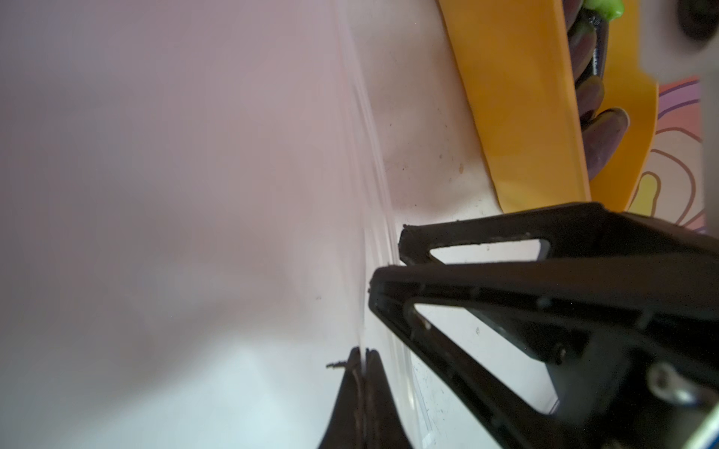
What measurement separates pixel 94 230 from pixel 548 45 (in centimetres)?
22.0

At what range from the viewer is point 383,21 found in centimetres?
14.7

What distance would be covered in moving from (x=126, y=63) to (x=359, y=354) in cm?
12.4

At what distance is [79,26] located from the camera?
3.12 inches

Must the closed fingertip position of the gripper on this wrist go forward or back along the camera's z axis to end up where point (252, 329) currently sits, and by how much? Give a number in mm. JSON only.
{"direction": "forward", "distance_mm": 21}

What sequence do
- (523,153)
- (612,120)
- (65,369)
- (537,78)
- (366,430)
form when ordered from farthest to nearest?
(612,120) > (523,153) > (537,78) > (65,369) > (366,430)

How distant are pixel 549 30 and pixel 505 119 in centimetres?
5.4

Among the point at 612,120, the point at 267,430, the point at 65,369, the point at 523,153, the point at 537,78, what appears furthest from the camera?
the point at 612,120

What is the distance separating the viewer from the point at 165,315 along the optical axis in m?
0.097

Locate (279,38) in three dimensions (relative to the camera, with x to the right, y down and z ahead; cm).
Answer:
(-3.7, -7.7, 11.4)

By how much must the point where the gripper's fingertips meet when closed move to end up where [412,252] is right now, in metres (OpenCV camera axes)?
(0.026, -0.035, 0.033)

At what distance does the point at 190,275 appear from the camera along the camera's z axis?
10.0 cm

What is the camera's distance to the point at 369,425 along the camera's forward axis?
0.063 m

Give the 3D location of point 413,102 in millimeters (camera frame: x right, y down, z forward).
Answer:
(35, -73, 165)

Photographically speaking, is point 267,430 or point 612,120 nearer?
point 267,430

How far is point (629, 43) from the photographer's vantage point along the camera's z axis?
0.262m

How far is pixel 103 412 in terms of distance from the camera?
8.9 cm

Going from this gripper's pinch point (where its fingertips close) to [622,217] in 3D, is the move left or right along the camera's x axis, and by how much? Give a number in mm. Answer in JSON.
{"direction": "right", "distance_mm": 101}

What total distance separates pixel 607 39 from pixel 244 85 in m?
0.361

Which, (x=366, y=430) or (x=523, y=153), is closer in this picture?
(x=366, y=430)

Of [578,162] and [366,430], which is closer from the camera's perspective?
[366,430]

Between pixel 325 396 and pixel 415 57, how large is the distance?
20.0 centimetres

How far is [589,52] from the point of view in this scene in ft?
0.755

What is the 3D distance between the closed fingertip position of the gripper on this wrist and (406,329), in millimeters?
21

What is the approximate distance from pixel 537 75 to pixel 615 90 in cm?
23.6

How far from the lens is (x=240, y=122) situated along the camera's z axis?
0.107m

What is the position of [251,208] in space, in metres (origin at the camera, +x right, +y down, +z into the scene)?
(-0.049, -0.005, 0.112)
